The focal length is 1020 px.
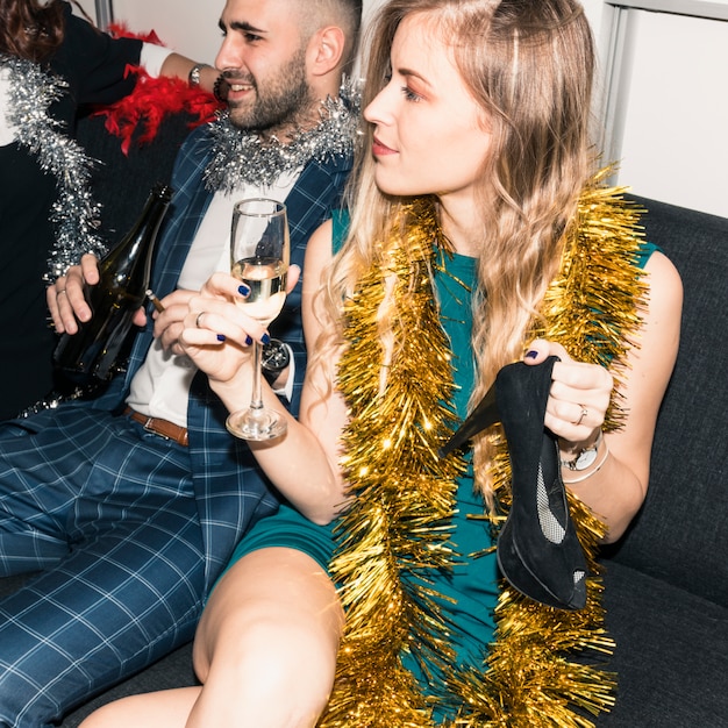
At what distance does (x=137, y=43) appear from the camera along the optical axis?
225 centimetres

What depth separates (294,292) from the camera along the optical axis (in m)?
1.68

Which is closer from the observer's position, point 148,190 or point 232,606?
point 232,606

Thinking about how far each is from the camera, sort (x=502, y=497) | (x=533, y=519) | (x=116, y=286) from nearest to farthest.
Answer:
1. (x=533, y=519)
2. (x=502, y=497)
3. (x=116, y=286)

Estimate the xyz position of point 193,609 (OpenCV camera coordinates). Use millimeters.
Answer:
(-258, 372, 1539)

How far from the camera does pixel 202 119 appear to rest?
6.72ft

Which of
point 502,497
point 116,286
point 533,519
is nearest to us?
point 533,519

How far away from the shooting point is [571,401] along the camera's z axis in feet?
3.74

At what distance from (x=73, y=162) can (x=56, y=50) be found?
0.25 metres

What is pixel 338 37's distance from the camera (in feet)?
6.17

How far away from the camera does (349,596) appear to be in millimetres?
1346

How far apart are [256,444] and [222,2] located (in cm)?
157

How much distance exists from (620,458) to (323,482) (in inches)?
16.3

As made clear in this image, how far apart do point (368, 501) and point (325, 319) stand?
0.91 ft

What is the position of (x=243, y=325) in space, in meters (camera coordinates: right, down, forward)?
(-0.14, -0.05, 1.22)

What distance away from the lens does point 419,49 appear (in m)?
1.31

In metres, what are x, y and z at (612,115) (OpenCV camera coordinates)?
(0.47, -0.47, 1.91)

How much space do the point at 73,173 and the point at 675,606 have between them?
1.35 metres

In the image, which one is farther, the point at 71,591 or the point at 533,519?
the point at 71,591

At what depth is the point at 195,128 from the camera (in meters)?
2.02

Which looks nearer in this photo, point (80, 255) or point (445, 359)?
point (445, 359)

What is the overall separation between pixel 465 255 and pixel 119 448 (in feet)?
2.24

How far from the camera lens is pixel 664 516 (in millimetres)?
1624
